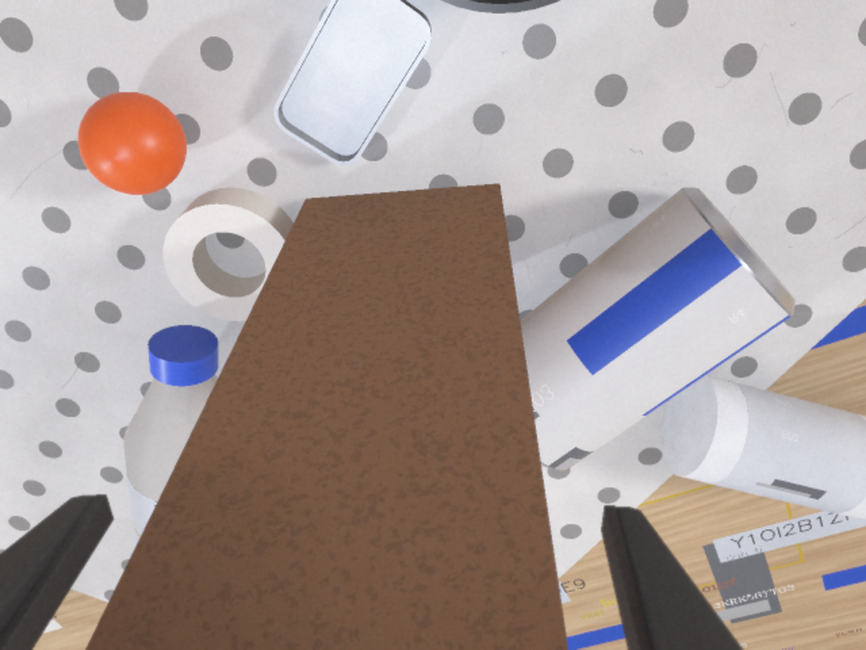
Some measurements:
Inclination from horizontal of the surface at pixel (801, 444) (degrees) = 42
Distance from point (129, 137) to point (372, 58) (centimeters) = 9.7
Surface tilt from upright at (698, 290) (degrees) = 63
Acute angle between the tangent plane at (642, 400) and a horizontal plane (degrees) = 18
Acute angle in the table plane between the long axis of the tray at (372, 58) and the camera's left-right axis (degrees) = 56
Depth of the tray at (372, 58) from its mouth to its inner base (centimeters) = 0.8
